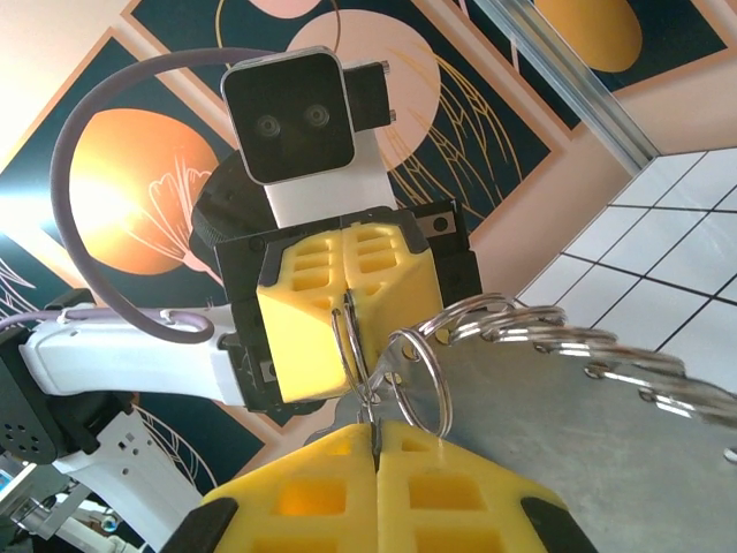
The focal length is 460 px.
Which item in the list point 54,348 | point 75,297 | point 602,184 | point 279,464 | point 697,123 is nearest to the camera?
point 279,464

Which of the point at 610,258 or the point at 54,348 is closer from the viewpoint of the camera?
the point at 54,348

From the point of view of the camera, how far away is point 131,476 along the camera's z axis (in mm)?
411

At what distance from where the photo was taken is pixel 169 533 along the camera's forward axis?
1.424ft

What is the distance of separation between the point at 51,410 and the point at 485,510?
0.406m

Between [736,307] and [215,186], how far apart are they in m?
0.423

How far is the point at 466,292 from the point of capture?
0.628 ft

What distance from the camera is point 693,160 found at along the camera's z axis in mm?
592

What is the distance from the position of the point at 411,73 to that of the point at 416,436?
2.355 feet

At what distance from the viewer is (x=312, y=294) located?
120 mm

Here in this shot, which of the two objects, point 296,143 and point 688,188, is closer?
point 296,143

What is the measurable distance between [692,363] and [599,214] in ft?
1.222

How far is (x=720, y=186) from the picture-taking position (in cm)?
51.3

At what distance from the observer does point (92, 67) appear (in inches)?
26.60

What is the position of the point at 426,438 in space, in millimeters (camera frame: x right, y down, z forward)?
(10, 28, 81)

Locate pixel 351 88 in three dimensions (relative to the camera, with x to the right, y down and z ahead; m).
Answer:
(-0.006, -0.072, 0.170)

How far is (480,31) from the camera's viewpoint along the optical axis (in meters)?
0.696

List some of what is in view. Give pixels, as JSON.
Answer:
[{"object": "flat grey plate", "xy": [599, 451]}]
